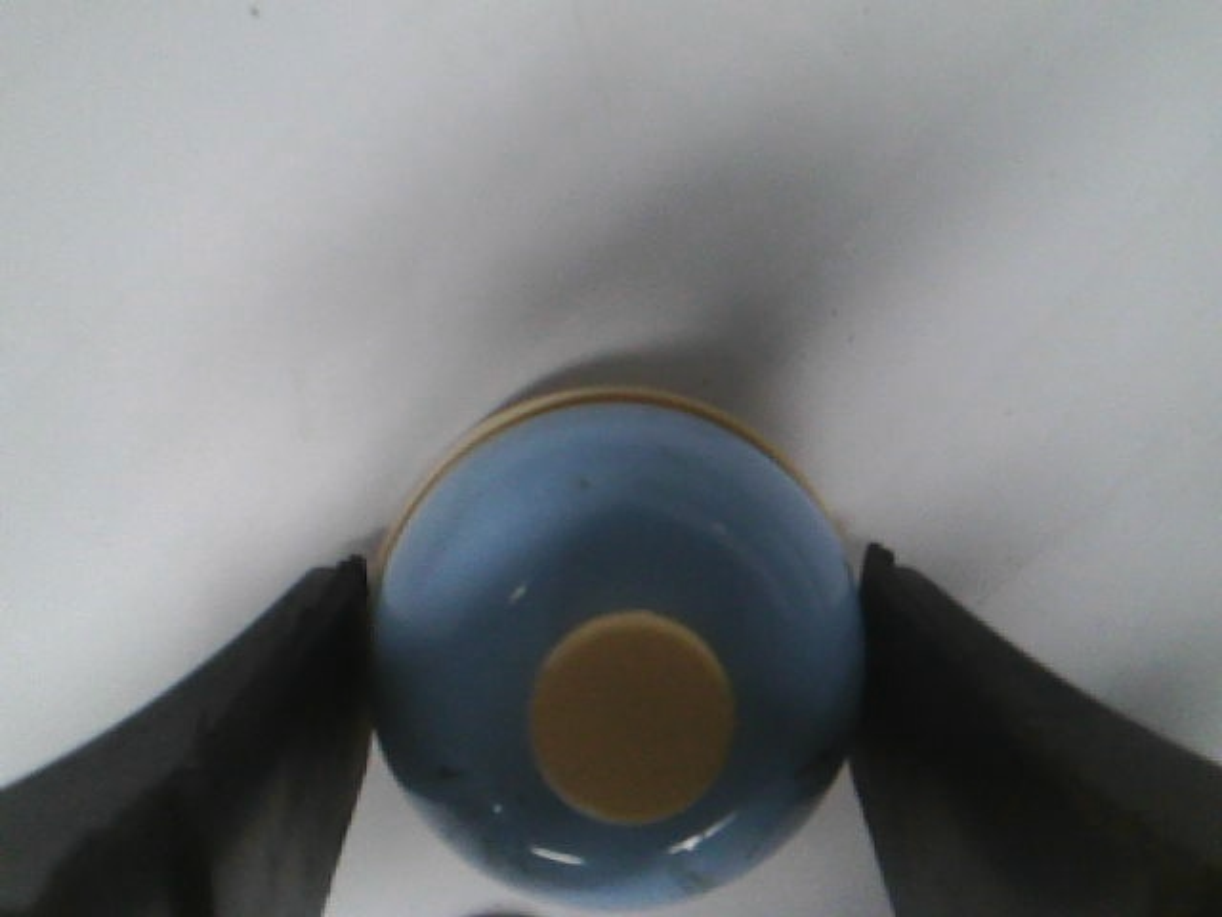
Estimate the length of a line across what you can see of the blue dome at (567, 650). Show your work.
Actual size ≈ 5.4 cm
Edge pixels: (375, 650), (862, 650)
Apparent size = 862 − 375 = 487 px
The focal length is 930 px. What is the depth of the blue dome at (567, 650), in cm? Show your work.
Distance from the camera = focal length × actual size / apparent size = 930 × 5.4 / 487 = 10.3 cm
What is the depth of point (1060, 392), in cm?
13.8
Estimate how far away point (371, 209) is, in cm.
13.3
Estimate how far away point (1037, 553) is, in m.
0.137
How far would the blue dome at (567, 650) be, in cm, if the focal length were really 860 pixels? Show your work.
Distance from the camera = focal length × actual size / apparent size = 860 × 5.4 / 487 = 9.5 cm
